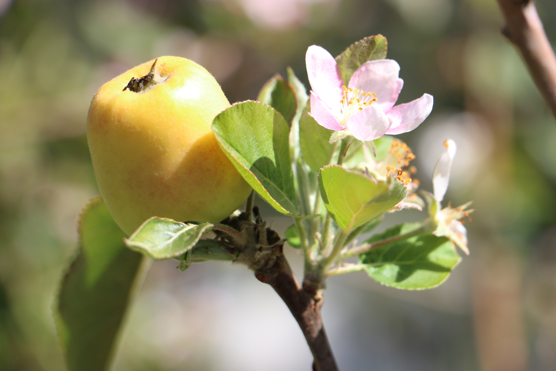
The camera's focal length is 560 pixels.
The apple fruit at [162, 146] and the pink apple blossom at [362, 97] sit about 0.064 m from each other.
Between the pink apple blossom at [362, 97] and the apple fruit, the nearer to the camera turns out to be the apple fruit.
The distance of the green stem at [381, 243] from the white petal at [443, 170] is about 0.031 m.
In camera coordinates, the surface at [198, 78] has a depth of 0.153 m.
